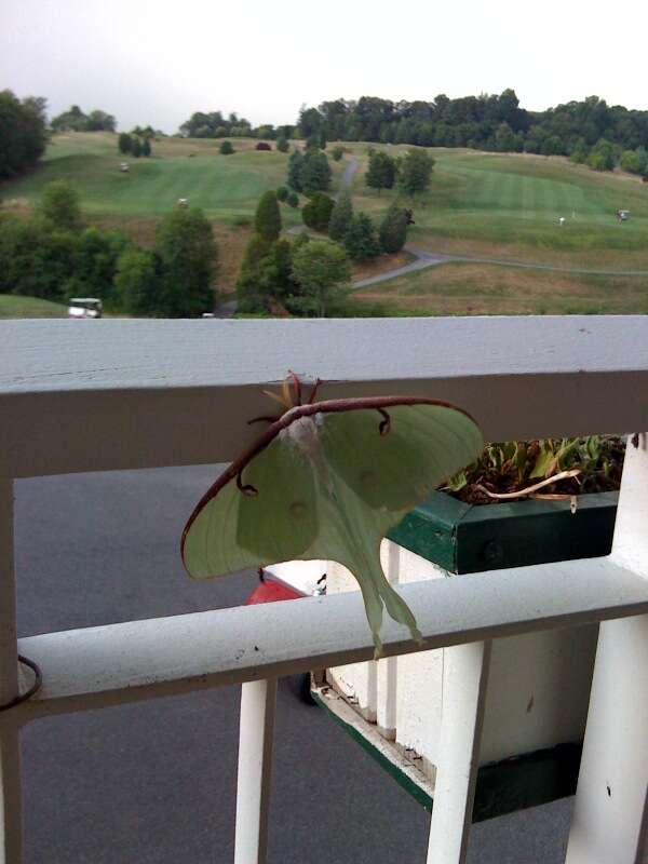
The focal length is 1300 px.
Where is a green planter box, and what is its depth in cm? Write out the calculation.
Position in the image: (498, 551)
Edge pixels: (504, 505), (527, 804)
Span in the image = √((527 - 504)² + (804 - 505)²) = 300 px
Physical span ≈ 27.0 cm
Distance = focal length · physical span / span in the image = 1300 · 27.0 / 300 = 117.0 cm
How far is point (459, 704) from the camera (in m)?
0.982
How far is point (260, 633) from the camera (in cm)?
86.4
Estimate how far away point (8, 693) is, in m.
0.787
